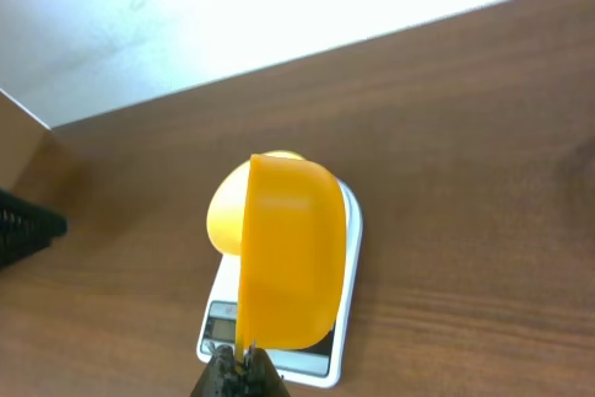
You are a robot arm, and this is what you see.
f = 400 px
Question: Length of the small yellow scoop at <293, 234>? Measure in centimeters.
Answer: 4.9

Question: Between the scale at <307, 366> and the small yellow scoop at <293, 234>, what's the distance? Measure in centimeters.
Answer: 27.8

